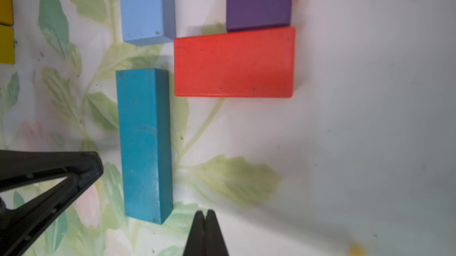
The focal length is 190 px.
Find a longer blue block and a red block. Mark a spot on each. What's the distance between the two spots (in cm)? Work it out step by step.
Longer blue block: at (141, 85), depth ≈ 11.2 cm
Red block: at (241, 64), depth ≈ 9.0 cm
Gap across the image ≈ 5.6 cm
Depth gap = 11.2 - 9.0 = 2.2 cm
Distance = sqrt(gap across the image^2 + depth gap^2) = sqrt(5.6^2 + 2.2^2) = 6.0 cm
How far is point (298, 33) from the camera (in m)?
0.09
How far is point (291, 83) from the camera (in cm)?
8.3
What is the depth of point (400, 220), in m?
0.09
